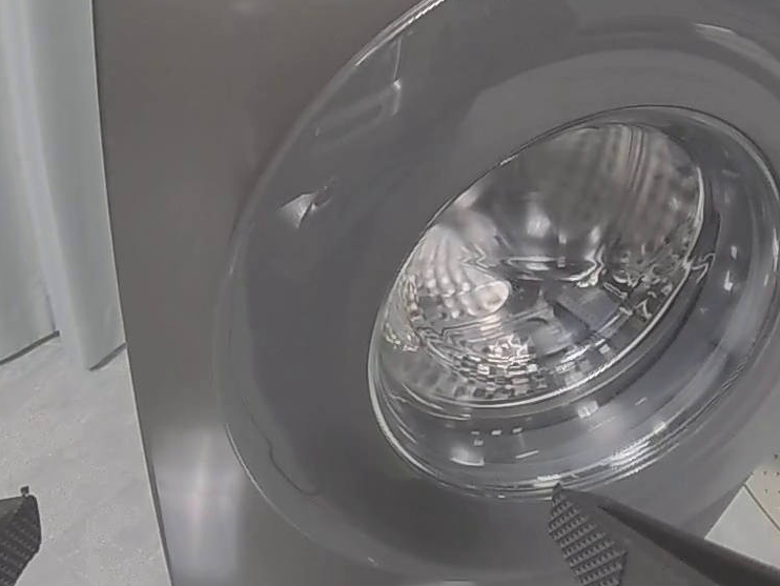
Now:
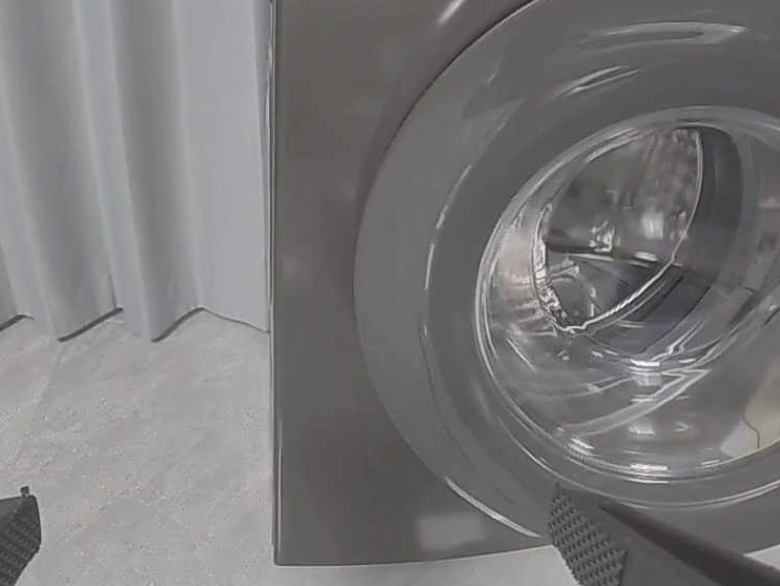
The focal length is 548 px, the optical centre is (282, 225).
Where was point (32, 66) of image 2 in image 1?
out of view
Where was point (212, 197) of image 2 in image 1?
hidden
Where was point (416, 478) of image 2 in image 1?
[334, 570]
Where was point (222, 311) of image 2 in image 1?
hidden
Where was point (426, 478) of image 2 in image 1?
[345, 571]
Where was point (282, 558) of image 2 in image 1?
out of view
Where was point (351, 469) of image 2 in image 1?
[254, 560]
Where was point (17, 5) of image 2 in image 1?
out of view
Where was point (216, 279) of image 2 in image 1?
hidden
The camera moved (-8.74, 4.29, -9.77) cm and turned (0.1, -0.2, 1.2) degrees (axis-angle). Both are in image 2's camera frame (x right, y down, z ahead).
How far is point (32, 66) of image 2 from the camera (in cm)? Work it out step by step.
In image 1: out of view, so can't triangulate
Depth ≈ 82.9 cm
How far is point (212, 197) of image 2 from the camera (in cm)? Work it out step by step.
In image 1: hidden, so can't triangulate
Depth ≈ 95.5 cm
